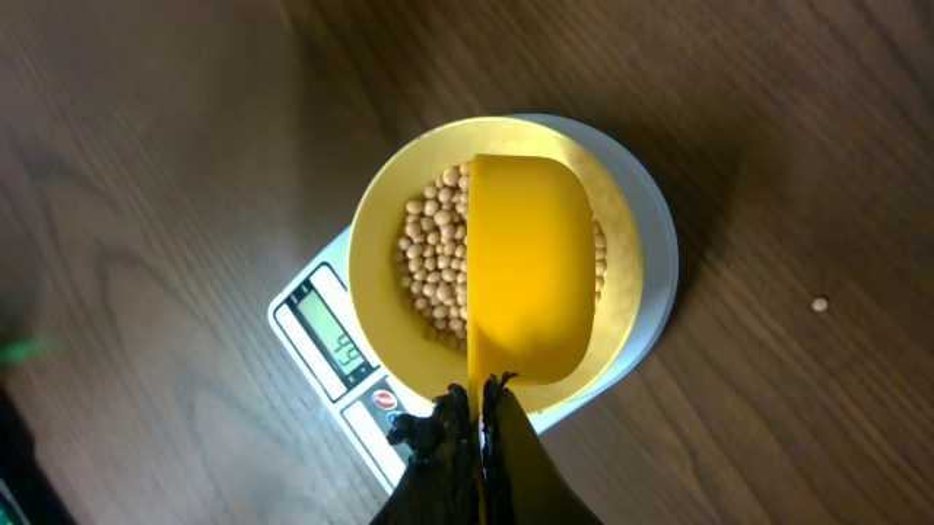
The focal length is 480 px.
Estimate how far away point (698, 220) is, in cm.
24.2
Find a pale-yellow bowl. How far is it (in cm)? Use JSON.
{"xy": [426, 365], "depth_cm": 21.0}
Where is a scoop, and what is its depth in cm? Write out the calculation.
Position in the image: (530, 232)
Edge pixels: (531, 156), (531, 382)
Size in pixels = 382 − 156 = 226 px
Physical size ≈ 5.9 cm
Depth = focal length × physical size / size in pixels = 480 × 5.9 / 226 = 12.5 cm
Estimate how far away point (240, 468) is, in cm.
31.9
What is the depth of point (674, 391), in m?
0.248
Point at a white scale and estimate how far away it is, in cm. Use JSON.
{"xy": [313, 320], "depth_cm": 28.1}
